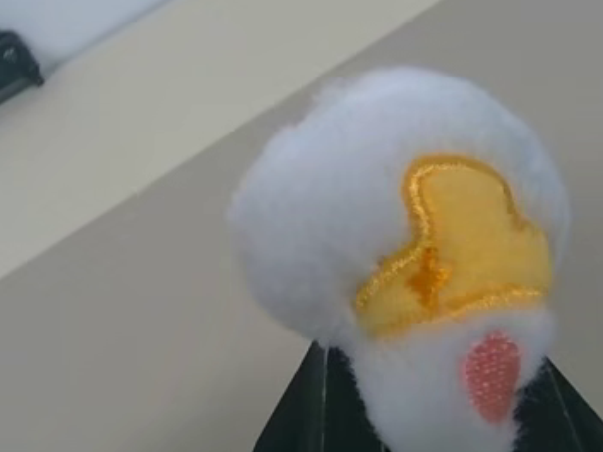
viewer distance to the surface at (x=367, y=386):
6.7 centimeters
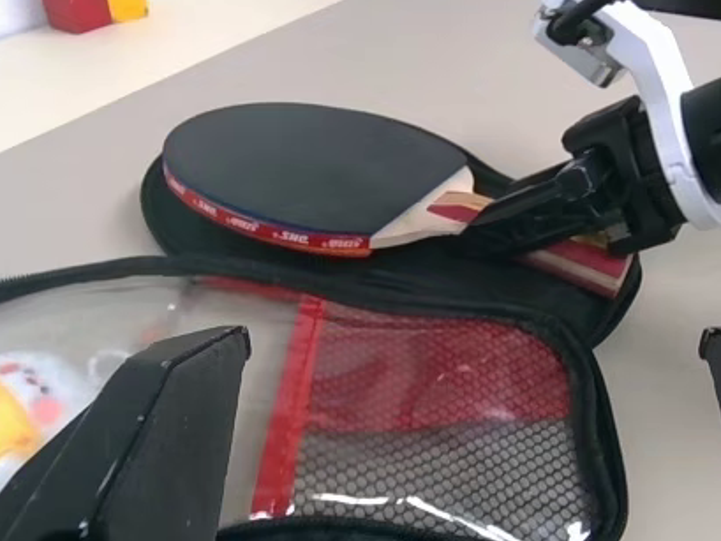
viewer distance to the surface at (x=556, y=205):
28.0 centimeters
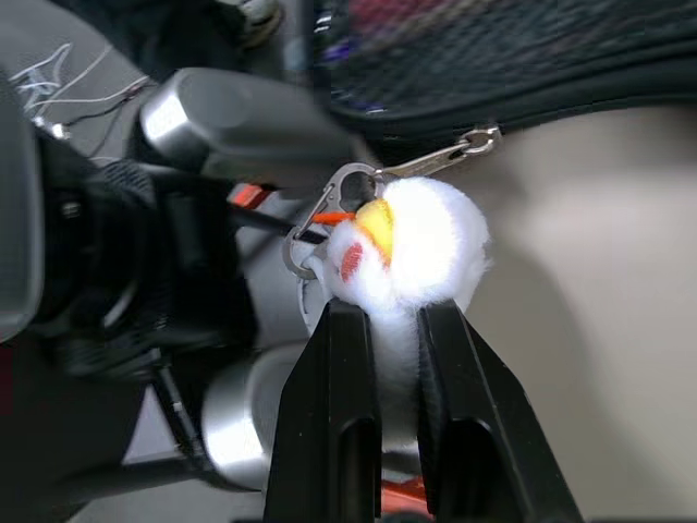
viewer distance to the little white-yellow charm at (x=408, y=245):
8.0 centimeters
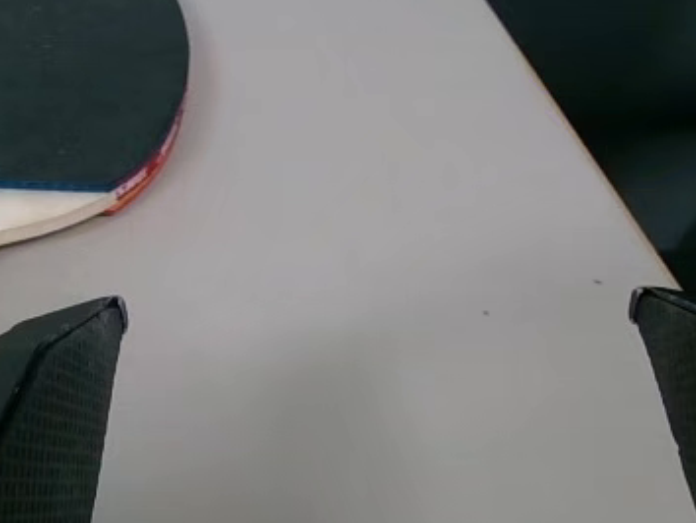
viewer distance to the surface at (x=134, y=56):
26.7 centimeters
